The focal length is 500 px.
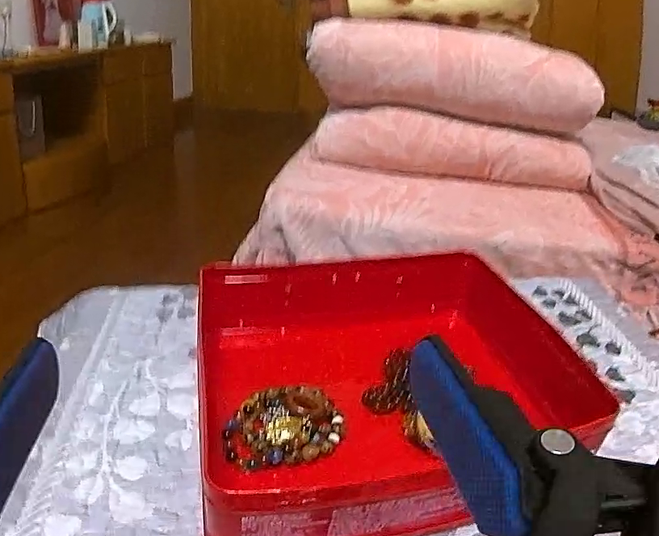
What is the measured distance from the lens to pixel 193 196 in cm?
208.2

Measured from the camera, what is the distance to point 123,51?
2.11 m

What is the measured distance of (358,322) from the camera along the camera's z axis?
1.483 feet

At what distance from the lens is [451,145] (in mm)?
985

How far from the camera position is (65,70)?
1912 millimetres

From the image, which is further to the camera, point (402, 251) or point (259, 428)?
point (402, 251)

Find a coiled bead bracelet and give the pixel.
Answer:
(285, 432)

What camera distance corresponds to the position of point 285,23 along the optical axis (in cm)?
348.2

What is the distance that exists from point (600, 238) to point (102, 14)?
7.328 feet

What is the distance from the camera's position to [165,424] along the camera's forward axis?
0.32 meters

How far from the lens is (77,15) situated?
7.372 feet

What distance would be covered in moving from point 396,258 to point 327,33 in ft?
2.30

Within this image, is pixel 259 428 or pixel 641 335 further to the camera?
pixel 641 335

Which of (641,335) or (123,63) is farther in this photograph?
(123,63)

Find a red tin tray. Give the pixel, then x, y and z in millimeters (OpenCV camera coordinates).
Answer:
(316,523), at (-1, 127, 225)

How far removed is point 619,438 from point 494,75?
2.580 ft

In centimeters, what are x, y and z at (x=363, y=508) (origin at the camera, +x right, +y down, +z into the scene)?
(2.1, 11.9, 22.6)

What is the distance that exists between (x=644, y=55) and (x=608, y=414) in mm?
3646

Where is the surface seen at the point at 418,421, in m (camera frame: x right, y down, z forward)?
(0.064, 0.106, 0.331)
